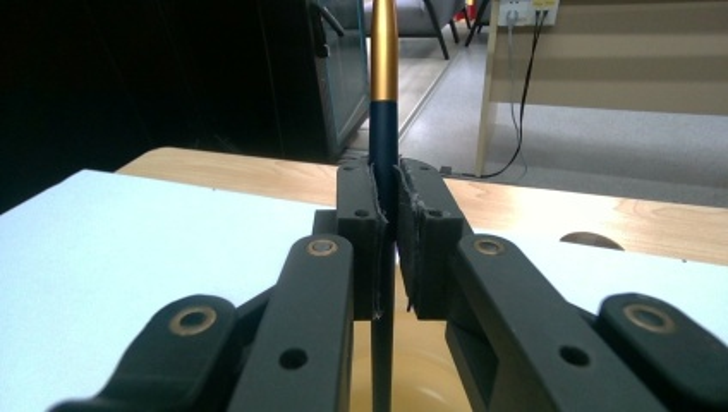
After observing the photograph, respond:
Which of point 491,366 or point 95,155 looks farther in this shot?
point 95,155

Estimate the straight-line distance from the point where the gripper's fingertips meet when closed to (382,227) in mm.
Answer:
29

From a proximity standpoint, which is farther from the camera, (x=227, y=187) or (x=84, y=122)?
(x=84, y=122)

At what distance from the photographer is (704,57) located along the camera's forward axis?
3.508ft

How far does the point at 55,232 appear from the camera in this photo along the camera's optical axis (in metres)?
0.351

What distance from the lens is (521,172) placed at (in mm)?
1612

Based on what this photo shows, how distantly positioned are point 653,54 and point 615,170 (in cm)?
55.4

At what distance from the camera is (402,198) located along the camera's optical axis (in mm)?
96

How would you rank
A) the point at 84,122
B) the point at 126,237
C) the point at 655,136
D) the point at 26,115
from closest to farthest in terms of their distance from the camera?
the point at 126,237 < the point at 26,115 < the point at 84,122 < the point at 655,136

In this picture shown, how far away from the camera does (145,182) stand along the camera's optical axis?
410mm

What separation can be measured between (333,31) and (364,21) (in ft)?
1.424

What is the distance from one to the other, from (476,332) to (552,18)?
136.6cm

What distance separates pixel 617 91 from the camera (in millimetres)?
1203

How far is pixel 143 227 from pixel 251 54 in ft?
3.400

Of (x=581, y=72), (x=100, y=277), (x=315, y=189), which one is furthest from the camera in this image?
(x=581, y=72)

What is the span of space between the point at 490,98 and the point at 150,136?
1.187m

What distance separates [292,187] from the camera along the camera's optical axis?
40.1 centimetres

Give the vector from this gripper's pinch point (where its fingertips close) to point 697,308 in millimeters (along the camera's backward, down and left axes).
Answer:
(-110, 55, -192)

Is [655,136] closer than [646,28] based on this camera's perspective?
No

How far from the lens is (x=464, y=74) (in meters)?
2.659

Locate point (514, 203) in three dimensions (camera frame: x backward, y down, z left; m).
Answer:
(-0.351, -0.002, -0.142)

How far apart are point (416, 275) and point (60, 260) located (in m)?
0.357

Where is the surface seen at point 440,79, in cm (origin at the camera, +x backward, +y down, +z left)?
(-262.7, -88.6, -54.4)

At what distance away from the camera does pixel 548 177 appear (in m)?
1.557

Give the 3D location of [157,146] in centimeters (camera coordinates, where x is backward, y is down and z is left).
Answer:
(-123.6, -19.6, 68.6)

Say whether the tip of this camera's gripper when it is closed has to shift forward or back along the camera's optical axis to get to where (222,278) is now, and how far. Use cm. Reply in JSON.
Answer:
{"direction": "forward", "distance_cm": 16.5}

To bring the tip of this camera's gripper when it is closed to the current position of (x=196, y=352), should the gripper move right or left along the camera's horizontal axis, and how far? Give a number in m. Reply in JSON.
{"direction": "left", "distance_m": 0.032}
